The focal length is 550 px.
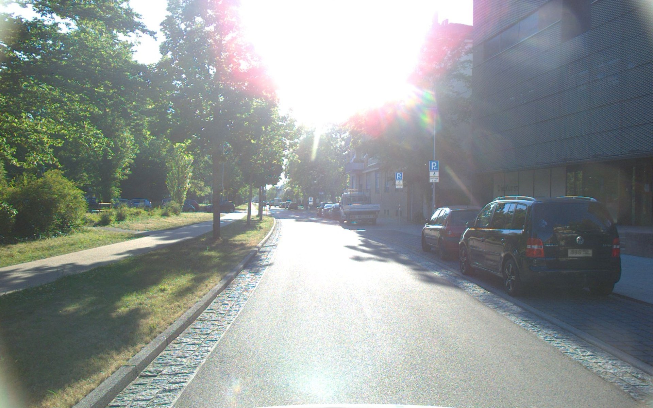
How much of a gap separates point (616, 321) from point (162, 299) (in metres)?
6.98

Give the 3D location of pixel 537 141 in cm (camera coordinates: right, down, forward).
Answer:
(1058, -291, 2824)

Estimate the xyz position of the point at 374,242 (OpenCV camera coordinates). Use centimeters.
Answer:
(166, 157, 2133)

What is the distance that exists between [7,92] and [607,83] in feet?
71.8

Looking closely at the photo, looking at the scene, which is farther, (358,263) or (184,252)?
(184,252)

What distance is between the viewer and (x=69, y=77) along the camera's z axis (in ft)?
46.3

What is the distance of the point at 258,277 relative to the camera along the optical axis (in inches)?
481

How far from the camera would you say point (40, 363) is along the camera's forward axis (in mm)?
5715

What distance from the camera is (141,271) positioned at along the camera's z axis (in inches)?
478

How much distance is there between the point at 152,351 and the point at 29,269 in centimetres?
783

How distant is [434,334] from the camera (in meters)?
7.12

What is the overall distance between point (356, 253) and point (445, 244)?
339 centimetres

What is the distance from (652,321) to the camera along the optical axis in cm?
796

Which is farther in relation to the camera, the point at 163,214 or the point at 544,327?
the point at 163,214

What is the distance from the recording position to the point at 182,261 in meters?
14.3

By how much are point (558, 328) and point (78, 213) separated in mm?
16947

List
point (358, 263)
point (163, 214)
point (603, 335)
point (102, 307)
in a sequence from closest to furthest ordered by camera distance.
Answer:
point (603, 335), point (102, 307), point (358, 263), point (163, 214)

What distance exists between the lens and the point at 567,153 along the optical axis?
1017 inches

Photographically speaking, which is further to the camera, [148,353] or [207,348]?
[207,348]

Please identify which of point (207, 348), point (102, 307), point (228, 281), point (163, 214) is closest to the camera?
point (207, 348)

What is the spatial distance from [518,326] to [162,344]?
4825mm

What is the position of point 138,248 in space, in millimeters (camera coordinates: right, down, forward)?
(-6090, 1445, 17307)

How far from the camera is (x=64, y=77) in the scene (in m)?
13.9
